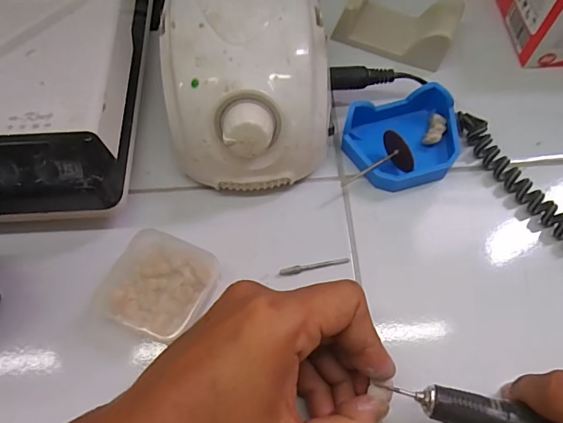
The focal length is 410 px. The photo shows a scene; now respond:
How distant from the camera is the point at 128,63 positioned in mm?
276

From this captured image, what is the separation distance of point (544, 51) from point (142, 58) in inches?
11.76

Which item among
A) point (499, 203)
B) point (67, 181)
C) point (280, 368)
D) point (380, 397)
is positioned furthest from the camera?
point (499, 203)

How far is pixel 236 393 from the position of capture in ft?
0.527

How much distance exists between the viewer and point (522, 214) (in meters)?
0.275

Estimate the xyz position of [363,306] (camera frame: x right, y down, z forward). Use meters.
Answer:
(0.039, 0.044, 0.193)

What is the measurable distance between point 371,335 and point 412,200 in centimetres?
12.0

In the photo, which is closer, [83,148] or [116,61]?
[83,148]

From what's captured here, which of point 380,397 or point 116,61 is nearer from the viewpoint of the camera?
point 380,397

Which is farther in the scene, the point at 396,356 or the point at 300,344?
the point at 396,356

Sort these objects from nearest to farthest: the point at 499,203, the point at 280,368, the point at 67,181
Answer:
the point at 280,368, the point at 67,181, the point at 499,203

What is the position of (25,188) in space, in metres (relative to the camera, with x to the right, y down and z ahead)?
(-0.138, -0.012, 0.229)

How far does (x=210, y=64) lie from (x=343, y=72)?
97 millimetres

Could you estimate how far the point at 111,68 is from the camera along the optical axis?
0.822ft

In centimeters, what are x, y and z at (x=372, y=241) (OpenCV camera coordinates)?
(5.9, 1.9, 26.7)

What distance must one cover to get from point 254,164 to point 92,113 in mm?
93

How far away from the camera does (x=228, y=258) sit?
0.869 ft

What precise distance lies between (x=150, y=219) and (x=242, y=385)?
0.489 ft

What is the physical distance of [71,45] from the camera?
0.250 metres

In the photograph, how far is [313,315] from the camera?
0.176 m

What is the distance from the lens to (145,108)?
0.300m

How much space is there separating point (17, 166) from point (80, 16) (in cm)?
10.5

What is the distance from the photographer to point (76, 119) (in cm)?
23.0
